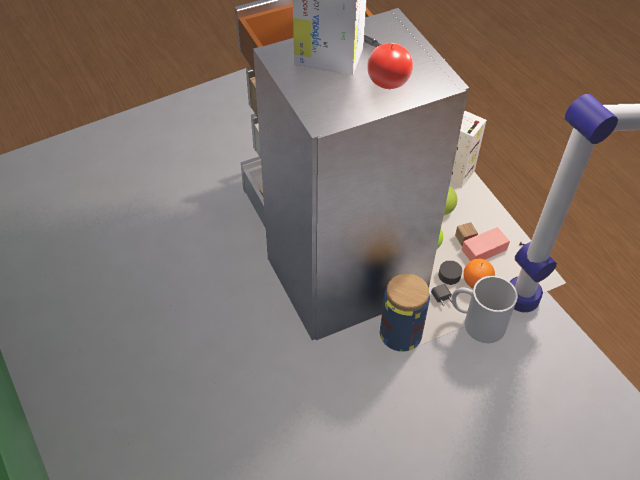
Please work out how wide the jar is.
0.08m.
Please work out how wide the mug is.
0.11m.
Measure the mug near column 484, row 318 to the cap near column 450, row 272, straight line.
0.17m.
